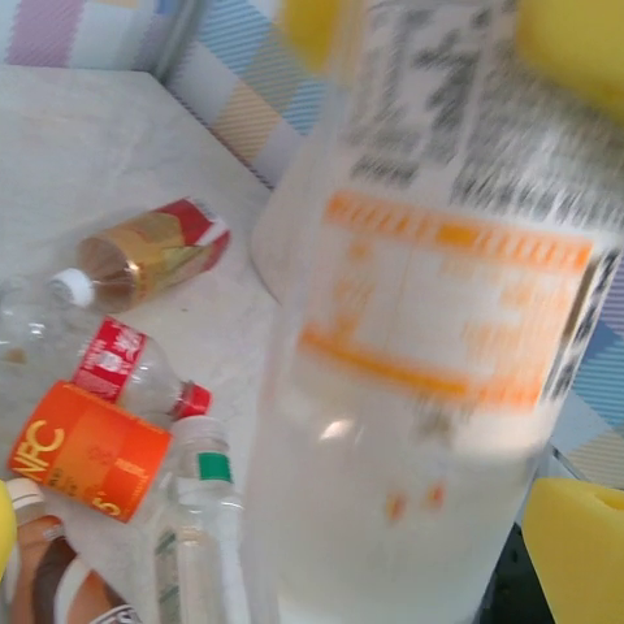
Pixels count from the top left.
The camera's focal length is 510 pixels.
For the tool tip to get to the brown bottle at x=53, y=588, move it 99 millimetres to the left, 146 millimetres down and 88 millimetres forward.
To line up with the orange NFC-label bottle at x=79, y=447, the gripper must shift left.
